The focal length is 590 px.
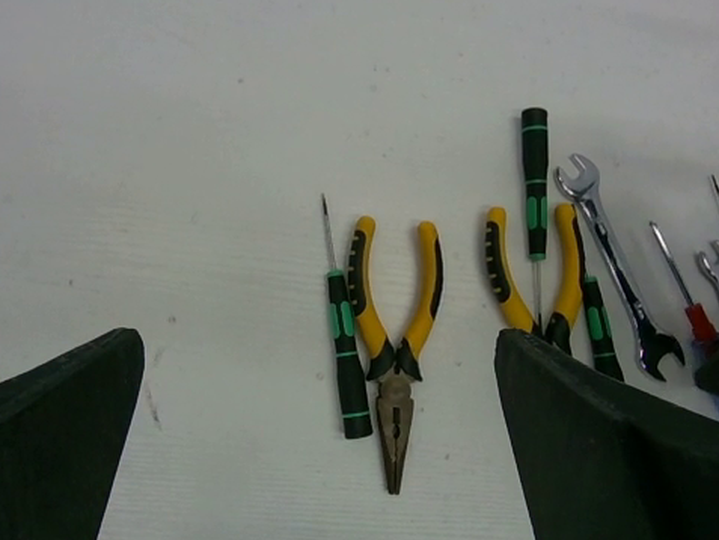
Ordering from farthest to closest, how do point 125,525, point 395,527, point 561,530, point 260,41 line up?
point 260,41 → point 395,527 → point 125,525 → point 561,530

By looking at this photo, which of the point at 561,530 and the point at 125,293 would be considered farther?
the point at 125,293

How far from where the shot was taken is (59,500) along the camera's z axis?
104 mm

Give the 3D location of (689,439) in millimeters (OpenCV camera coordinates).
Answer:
(43, 22, 78)

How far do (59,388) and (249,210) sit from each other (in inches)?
9.88

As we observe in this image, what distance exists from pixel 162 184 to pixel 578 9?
0.30 meters

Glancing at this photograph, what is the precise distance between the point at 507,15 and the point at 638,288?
0.20 meters

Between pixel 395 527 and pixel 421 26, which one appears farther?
pixel 421 26

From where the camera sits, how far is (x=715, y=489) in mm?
64

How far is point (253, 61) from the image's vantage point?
36.4 cm

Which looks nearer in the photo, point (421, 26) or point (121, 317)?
point (121, 317)

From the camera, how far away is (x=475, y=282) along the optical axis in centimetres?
36.6

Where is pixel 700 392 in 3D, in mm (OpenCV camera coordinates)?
(218, 79, 380)

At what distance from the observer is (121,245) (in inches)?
13.14

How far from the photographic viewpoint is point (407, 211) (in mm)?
366

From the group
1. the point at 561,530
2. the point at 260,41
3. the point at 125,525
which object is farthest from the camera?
the point at 260,41

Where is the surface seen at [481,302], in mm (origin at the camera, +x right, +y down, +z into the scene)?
(75, 20, 365)

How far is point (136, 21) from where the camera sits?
1.166 feet

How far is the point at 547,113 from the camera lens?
0.39 meters

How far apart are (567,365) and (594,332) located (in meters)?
0.28

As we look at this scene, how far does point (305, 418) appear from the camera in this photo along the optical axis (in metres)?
0.34

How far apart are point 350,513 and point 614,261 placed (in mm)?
227

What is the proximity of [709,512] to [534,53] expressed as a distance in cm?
38.3
